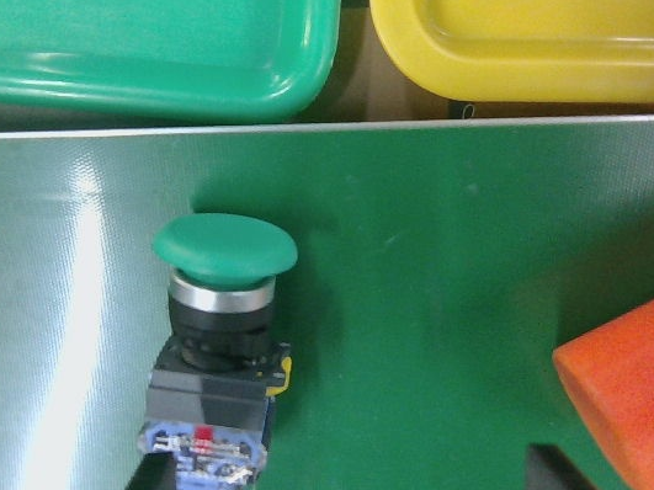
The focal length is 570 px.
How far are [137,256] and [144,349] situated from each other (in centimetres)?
3.0

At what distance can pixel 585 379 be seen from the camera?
0.518 ft

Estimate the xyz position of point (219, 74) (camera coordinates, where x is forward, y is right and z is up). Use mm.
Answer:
(220, -41, 66)

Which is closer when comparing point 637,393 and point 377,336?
point 637,393

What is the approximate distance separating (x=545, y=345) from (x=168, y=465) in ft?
0.383

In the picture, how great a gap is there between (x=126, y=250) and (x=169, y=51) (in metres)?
0.095

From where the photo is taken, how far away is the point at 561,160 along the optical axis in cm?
16.8

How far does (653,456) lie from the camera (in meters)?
0.152

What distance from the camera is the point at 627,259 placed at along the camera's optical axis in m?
0.175

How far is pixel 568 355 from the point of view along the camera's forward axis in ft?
0.546

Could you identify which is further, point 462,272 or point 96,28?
point 96,28

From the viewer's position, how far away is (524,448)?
0.187 meters

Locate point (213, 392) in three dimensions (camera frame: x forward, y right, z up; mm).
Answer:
(150, -30, -39)

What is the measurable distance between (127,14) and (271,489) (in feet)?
0.604

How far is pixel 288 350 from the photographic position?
170 millimetres

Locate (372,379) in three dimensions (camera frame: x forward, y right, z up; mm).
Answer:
(181, 14, -43)

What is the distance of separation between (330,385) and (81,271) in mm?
85

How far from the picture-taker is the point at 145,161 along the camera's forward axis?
0.539 feet

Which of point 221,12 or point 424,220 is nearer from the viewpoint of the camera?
point 424,220

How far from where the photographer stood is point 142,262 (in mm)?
171

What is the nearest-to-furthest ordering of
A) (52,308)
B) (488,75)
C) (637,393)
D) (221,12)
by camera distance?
(637,393), (52,308), (488,75), (221,12)

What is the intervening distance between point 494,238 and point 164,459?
0.361 ft

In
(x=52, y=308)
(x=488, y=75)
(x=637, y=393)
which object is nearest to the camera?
(x=637, y=393)
